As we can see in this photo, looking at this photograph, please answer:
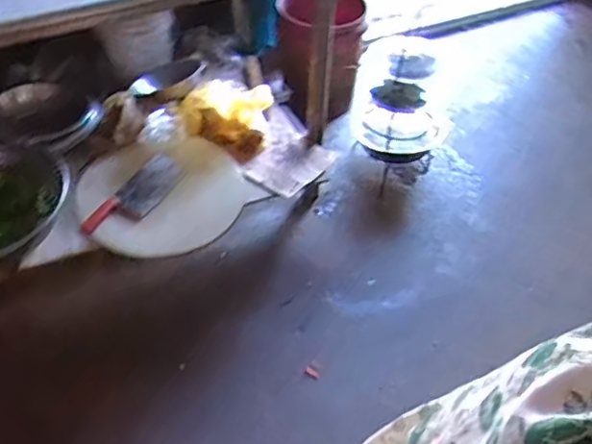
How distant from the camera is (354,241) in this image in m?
2.104

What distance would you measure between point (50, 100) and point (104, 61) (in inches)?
10.74

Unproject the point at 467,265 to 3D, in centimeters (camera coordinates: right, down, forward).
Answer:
(51.7, 13.2, 187.2)

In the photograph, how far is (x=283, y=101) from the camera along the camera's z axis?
6.679 ft

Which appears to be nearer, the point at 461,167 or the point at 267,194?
the point at 267,194

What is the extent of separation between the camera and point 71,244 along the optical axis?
1.584m

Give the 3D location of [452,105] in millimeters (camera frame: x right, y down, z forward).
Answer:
(629, -470, 2503)

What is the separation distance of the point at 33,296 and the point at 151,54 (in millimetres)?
917

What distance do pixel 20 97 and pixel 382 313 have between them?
3.992 ft

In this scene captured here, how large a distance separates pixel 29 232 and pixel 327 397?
33.24 inches

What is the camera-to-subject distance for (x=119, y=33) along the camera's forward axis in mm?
2002

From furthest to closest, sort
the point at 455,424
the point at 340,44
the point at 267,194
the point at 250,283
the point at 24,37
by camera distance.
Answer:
the point at 340,44 → the point at 250,283 → the point at 267,194 → the point at 24,37 → the point at 455,424

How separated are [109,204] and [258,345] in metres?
0.535

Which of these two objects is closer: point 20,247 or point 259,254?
point 20,247

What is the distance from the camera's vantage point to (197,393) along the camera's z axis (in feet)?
4.963

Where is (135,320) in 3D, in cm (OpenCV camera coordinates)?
(-41.6, 25.6, 161.4)

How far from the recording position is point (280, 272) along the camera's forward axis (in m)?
2.001

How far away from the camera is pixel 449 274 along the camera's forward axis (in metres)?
1.843

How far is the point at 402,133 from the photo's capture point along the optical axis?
2.143 meters

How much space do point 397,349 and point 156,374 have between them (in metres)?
0.634

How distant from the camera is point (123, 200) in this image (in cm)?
162.2

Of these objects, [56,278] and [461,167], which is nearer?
[56,278]

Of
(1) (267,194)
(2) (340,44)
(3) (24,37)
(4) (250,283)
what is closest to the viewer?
(3) (24,37)
